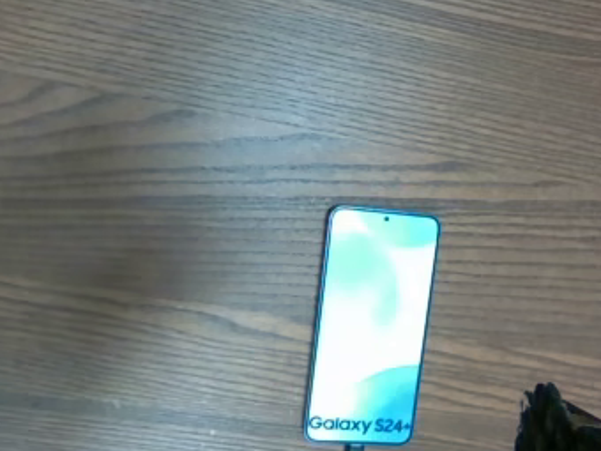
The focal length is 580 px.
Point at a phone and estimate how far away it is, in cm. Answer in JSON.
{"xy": [382, 243], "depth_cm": 37.3}
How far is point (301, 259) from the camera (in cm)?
37.6
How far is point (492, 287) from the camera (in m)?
0.397
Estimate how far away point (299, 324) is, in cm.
38.0
